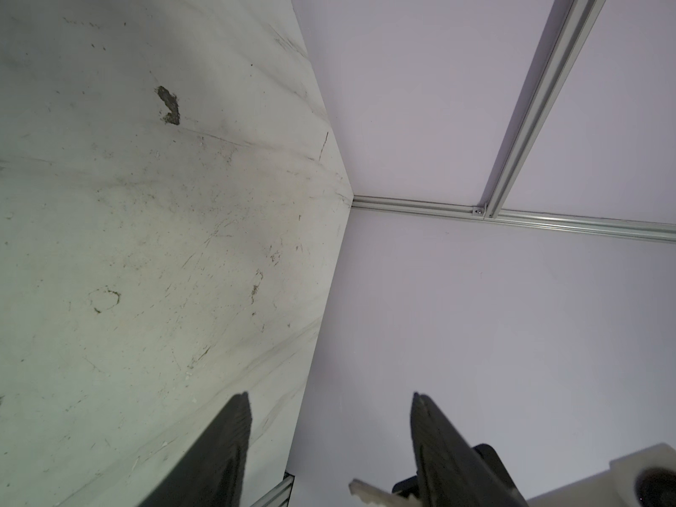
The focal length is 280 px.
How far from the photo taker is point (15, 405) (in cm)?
18.9

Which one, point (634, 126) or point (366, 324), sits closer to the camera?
point (634, 126)

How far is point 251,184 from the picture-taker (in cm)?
39.2

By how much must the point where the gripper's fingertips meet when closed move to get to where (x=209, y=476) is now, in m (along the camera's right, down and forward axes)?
(-0.027, -0.002, -0.029)

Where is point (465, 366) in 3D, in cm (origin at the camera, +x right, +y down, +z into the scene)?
(31.0, 25.7, 70.1)

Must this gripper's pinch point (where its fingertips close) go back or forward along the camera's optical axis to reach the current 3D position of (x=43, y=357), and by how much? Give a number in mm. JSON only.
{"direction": "forward", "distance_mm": 105}

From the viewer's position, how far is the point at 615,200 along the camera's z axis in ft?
2.084

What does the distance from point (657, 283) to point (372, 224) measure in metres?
0.681

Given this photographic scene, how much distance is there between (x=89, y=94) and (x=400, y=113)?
20.10 inches

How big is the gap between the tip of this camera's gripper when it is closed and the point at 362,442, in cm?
71.3

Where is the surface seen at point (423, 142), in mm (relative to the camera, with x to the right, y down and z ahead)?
(191, -232, 637)

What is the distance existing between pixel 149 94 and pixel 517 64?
0.506 m

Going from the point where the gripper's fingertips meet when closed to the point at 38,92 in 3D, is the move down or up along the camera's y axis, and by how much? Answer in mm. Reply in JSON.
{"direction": "up", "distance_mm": 145}

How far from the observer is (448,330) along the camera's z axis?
0.737m

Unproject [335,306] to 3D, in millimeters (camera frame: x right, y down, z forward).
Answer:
(-9, 142, 825)

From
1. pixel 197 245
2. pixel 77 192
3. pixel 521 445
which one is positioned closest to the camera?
pixel 77 192

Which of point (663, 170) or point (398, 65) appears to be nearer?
point (398, 65)

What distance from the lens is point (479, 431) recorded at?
654mm

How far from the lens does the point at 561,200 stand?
682mm

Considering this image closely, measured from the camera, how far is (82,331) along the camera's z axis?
0.723 feet

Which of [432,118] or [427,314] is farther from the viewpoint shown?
[427,314]

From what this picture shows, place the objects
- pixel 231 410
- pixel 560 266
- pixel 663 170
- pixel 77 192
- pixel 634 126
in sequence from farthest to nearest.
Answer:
pixel 560 266
pixel 663 170
pixel 634 126
pixel 77 192
pixel 231 410

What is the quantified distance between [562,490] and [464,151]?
0.601 metres

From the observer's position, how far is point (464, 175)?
699 millimetres

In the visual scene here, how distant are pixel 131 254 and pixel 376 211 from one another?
2.390 feet

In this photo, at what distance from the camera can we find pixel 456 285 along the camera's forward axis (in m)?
0.768

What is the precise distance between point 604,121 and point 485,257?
369 millimetres
